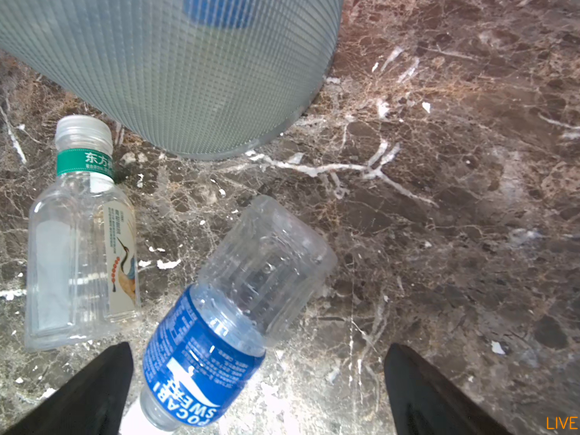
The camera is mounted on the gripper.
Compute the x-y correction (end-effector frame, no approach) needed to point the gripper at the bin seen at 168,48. Left: 4 centimetres and up: 9 centimetres
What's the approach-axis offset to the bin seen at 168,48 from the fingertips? 7 centimetres
